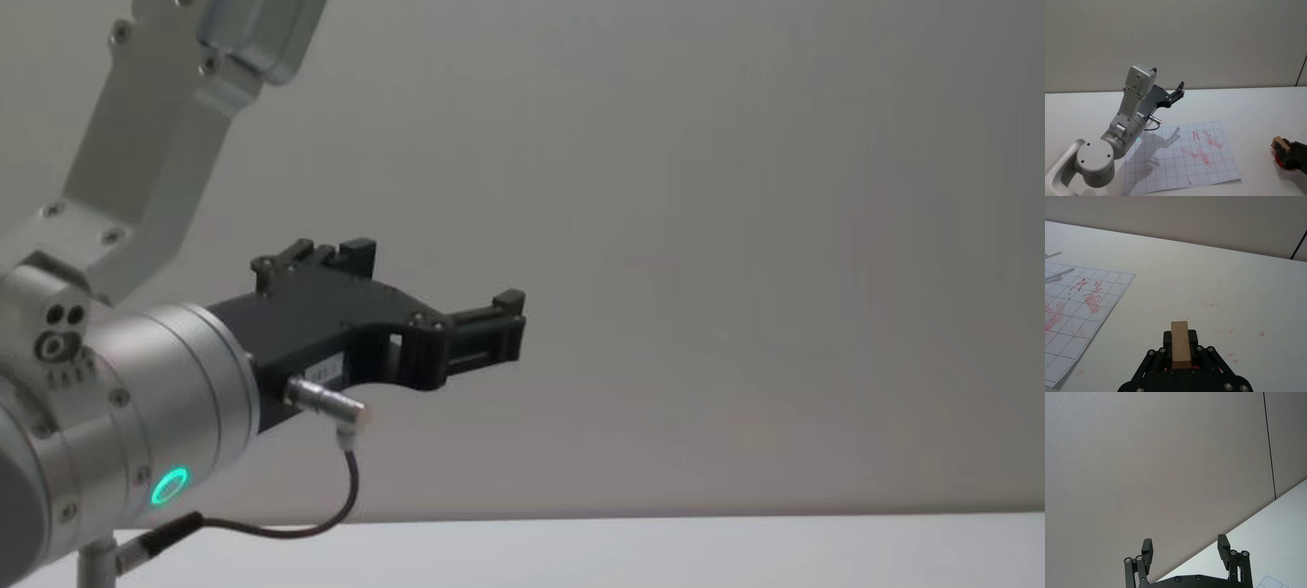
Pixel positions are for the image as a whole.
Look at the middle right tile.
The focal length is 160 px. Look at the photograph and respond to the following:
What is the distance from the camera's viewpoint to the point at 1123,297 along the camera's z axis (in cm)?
26.5

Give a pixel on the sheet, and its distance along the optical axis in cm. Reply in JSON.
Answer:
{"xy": [1078, 318], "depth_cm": 23.3}

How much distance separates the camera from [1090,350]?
198 millimetres

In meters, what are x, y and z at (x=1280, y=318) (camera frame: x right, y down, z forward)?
(0.157, 0.037, 0.243)

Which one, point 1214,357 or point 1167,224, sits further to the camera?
point 1167,224

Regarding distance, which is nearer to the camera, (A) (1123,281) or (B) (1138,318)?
(B) (1138,318)

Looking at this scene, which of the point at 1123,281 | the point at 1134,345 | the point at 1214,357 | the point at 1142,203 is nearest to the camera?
the point at 1214,357

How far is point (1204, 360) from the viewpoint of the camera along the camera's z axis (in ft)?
0.425

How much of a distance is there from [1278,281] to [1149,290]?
0.243 metres

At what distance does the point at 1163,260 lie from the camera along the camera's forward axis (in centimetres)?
34.4

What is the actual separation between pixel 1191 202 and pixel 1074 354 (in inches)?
13.45

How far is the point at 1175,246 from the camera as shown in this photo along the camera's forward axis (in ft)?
1.244

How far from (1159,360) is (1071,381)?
0.115 metres

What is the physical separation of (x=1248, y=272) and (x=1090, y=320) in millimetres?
295

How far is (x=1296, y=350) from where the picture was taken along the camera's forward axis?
0.674ft

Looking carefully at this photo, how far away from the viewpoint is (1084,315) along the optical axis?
9.30 inches

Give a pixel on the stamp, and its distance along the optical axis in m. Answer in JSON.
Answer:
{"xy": [1179, 344], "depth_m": 0.150}

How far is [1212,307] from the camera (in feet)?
0.837

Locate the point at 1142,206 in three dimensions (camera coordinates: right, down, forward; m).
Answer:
(-0.081, -0.204, 0.372)
